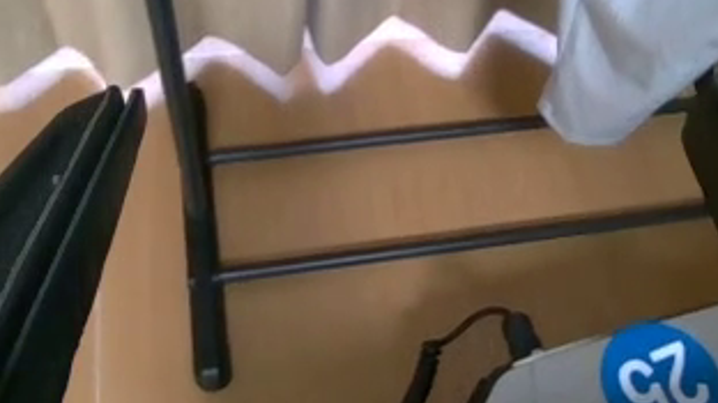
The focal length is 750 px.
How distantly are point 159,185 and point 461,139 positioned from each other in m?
0.402

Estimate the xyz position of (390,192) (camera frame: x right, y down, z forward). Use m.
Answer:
(0.040, -0.014, 0.985)

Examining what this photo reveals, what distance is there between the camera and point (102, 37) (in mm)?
934

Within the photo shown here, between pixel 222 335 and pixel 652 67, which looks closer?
pixel 652 67

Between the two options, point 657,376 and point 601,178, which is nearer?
point 657,376

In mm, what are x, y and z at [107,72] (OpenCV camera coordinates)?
(-339, -175, 1005)

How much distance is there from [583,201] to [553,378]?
43.1cm

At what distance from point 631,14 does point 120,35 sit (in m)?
0.614

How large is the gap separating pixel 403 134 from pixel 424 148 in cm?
3.3

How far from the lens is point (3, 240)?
0.134m

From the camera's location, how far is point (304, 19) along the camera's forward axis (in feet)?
3.169

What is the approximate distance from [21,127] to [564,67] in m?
0.704

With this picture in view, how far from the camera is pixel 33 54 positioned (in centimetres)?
99.2

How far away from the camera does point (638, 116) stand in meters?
0.674

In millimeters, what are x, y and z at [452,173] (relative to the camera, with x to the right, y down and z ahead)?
(123, -38, 1002)

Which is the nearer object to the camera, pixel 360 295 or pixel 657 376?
pixel 657 376

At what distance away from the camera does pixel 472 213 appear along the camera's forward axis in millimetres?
982

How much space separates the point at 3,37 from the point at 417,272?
1.956 ft

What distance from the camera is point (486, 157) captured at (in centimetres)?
101.6

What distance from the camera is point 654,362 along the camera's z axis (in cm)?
63.0

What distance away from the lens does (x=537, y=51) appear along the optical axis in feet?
3.591
